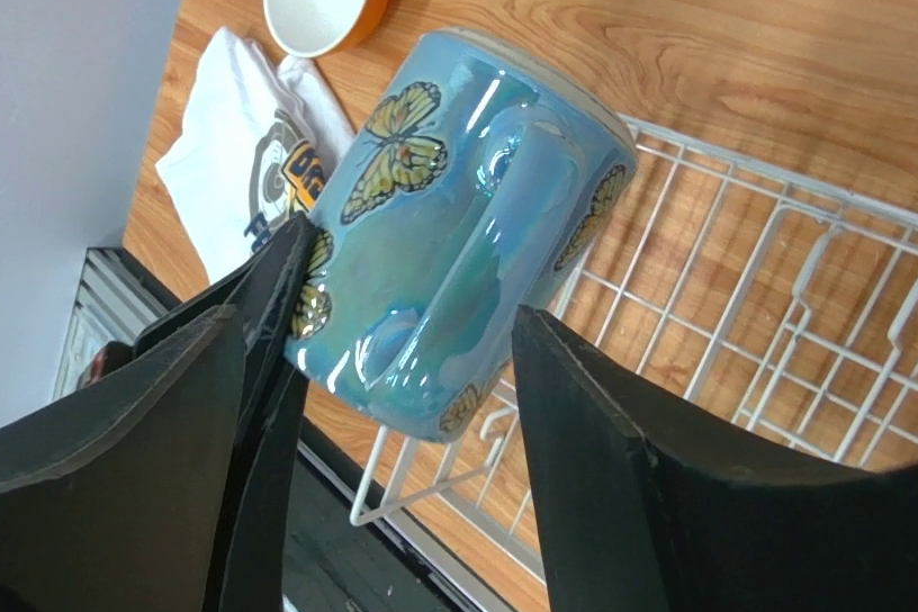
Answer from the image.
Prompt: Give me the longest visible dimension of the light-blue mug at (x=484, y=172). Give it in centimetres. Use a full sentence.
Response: The overall length of the light-blue mug at (x=484, y=172) works out to 10.5 centimetres.

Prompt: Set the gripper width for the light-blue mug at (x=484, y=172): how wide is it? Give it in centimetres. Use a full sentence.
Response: In reality, the light-blue mug at (x=484, y=172) is 7.3 centimetres wide.

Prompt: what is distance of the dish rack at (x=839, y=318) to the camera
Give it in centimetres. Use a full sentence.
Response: The dish rack at (x=839, y=318) is at a depth of 36.6 centimetres.

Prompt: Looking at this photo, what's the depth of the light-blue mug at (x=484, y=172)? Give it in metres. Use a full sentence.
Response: The range from the camera to the light-blue mug at (x=484, y=172) is 0.189 metres.

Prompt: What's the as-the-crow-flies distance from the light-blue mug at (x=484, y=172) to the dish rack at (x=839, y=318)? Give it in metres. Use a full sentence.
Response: The straight-line distance between the light-blue mug at (x=484, y=172) and the dish rack at (x=839, y=318) is 0.279 metres.

